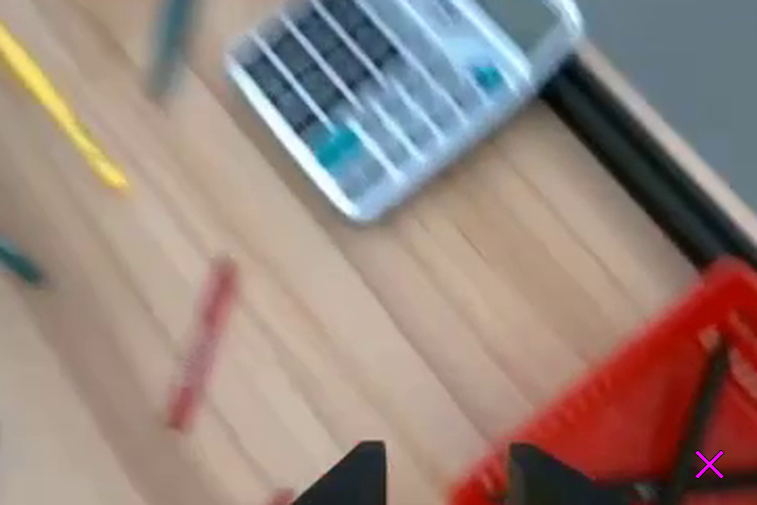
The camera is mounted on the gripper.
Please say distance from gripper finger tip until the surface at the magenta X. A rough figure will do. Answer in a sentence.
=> From the end effector fingertips to the surface at the magenta X it is 0.24 m.
